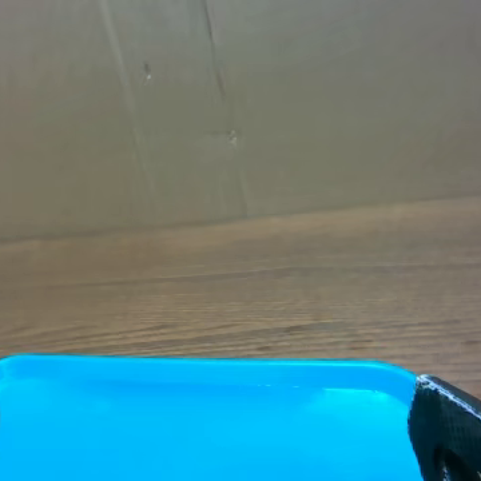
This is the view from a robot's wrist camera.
The sideways and vertical offset from the gripper's axis to the light blue plate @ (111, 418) is 7.2 centimeters to the left and 20.2 centimeters down.
The gripper's remaining advance to be level with the light blue plate is 18.2 centimeters.
